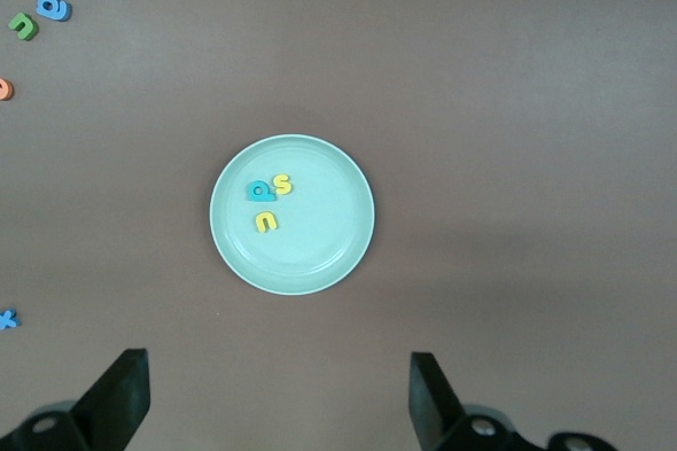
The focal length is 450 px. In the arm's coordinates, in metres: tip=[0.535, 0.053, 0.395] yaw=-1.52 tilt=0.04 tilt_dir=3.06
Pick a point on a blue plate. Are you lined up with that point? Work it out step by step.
Blue plate: pixel (318, 241)
Going straight down, the gripper lands at: (302, 200)
Gap right in the picture ≈ 0.019 m
Gap up in the picture ≈ -0.053 m
Picture right, in the arm's axes = (cos(yaw), sin(yaw)) = (cos(-1.52), sin(-1.52)) = (0.051, -0.999)
Picture up, in the arm's axes = (-sin(yaw), cos(yaw)) = (0.999, 0.051)
Move = gap right · picture right + gap up · picture up = 0.019 · (0.051, -0.999) + (-0.053) · (0.999, 0.051) = (-0.052, -0.022) m
New position = tip + move = (0.535, 0.053) + (-0.052, -0.022) = (0.483, 0.031) m
Length of the move = √((-0.052)² + (-0.022)²) = 0.056 m
Lined up (within 0.02 m)? 0.056 ≥ 0.02, so no
